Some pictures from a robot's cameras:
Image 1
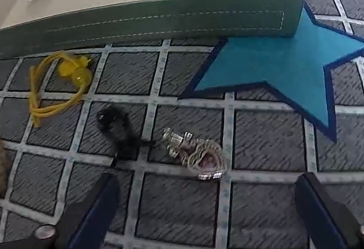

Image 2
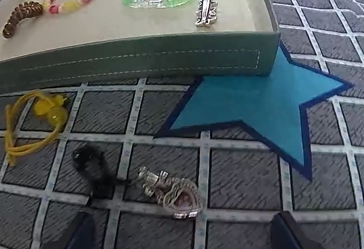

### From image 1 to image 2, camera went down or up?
up

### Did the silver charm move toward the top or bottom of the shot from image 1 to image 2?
bottom

